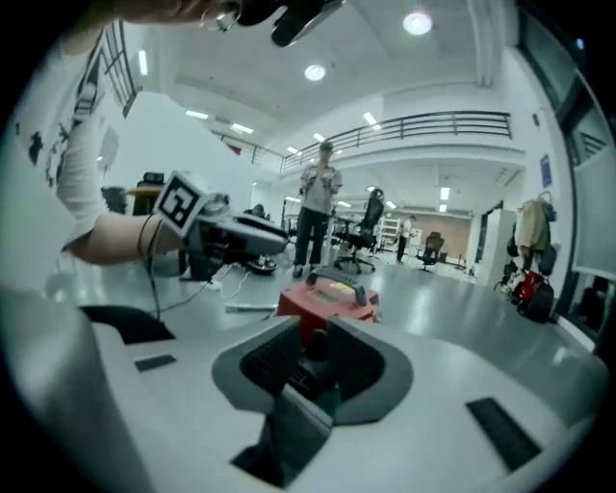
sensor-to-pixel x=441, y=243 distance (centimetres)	299
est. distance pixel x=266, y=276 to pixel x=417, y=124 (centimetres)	469
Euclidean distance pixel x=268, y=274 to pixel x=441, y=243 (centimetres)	406
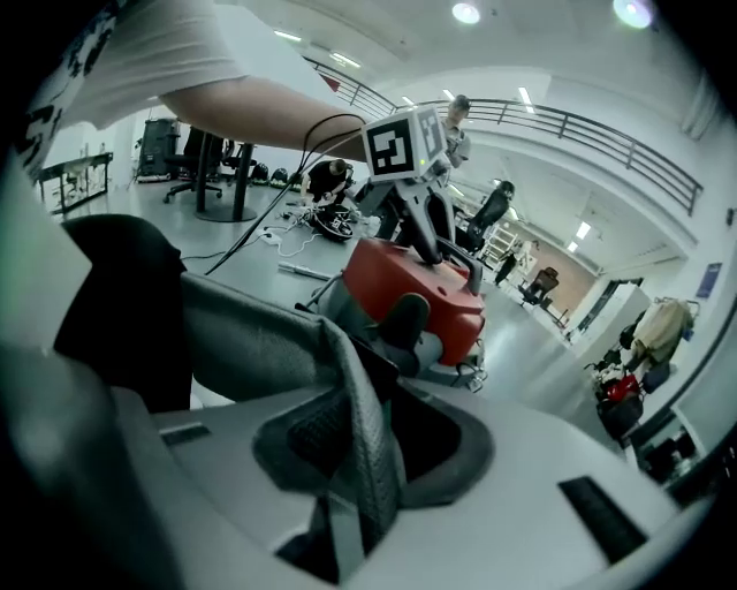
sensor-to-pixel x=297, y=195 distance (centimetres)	298
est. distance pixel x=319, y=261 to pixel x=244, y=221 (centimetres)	83
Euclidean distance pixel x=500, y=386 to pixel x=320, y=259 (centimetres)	128
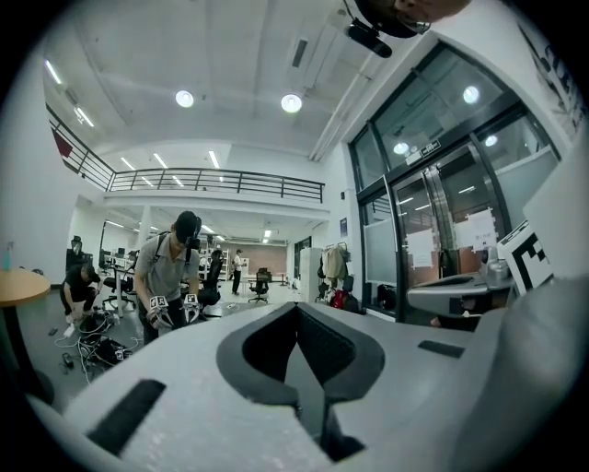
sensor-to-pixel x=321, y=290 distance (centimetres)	351
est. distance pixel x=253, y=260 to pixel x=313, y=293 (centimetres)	399
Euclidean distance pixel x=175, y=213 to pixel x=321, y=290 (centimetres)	507
